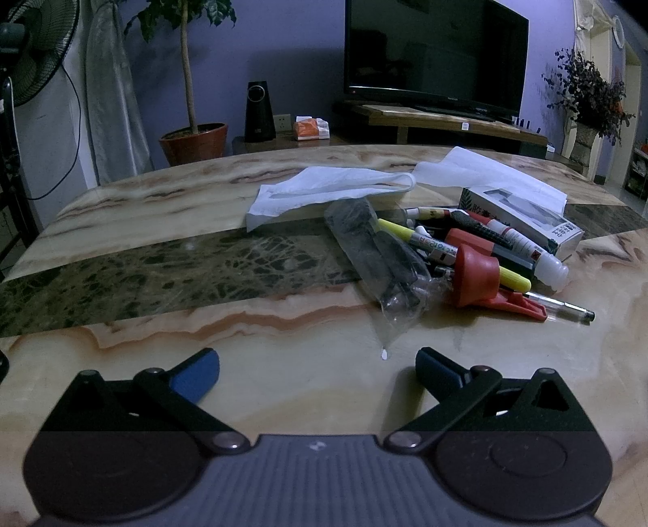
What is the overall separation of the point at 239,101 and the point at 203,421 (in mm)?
1407

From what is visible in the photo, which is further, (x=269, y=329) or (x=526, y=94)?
(x=526, y=94)

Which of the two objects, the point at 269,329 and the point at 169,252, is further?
the point at 169,252

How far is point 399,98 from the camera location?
3.562ft

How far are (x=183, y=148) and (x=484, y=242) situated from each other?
936 mm

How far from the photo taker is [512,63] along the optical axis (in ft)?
3.389

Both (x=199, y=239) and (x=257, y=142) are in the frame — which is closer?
(x=199, y=239)

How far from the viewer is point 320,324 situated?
180mm

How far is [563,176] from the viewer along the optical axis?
52.7 centimetres

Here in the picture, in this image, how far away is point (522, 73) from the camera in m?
1.069

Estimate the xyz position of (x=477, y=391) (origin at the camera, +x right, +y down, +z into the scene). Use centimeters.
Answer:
(4.6, 3.3, 7.6)

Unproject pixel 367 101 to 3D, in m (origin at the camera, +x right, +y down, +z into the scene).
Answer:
(0.215, -0.792, 1.160)

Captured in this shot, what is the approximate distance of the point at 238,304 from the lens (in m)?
0.194

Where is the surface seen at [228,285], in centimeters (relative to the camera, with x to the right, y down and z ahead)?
(-6.5, 0.4, 20.9)

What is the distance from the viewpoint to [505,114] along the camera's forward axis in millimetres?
1212

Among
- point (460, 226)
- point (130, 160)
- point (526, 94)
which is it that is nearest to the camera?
point (460, 226)

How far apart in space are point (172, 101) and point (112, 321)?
1310 mm

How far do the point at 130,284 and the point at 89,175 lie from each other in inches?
37.53

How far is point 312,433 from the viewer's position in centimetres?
12.6

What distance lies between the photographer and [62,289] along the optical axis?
20.6 cm

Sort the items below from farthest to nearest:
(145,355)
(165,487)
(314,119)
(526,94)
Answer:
(526,94) → (314,119) → (145,355) → (165,487)

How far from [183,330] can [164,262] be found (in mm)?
89

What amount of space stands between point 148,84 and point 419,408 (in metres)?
1.503
